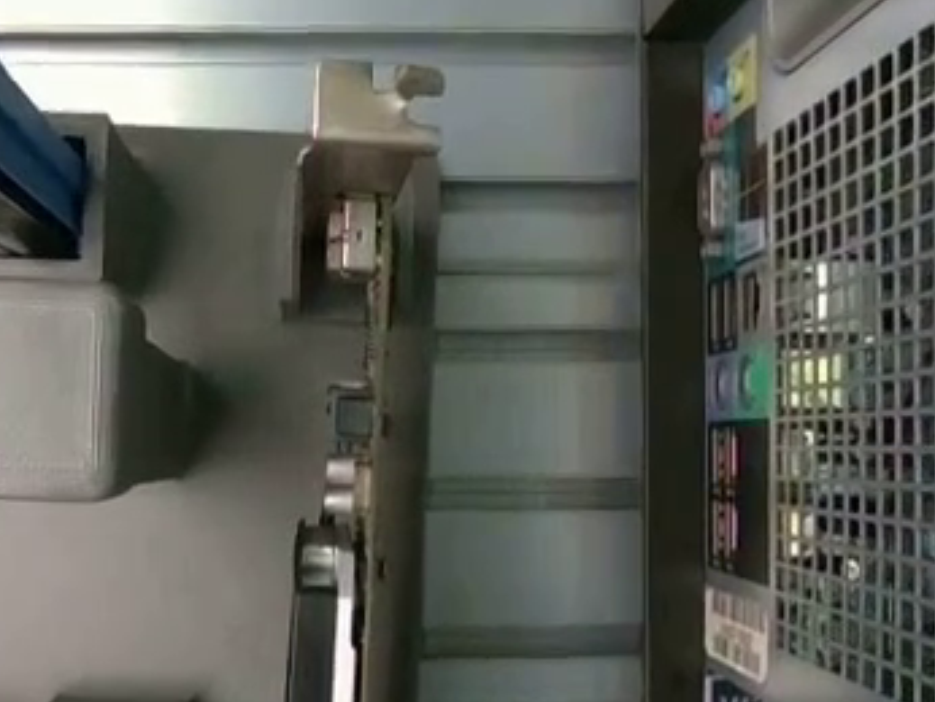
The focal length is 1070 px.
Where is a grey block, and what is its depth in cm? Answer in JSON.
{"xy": [41, 395], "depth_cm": 13.7}
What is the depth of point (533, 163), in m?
0.283
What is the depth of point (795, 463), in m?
0.219
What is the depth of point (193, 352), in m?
0.277
